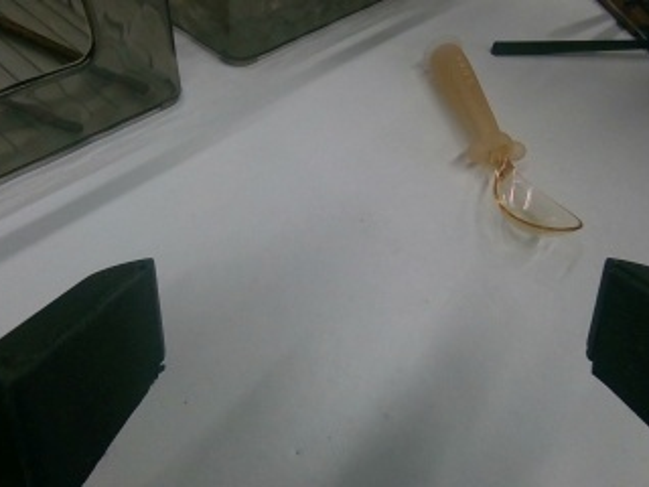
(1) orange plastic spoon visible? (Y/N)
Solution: Y
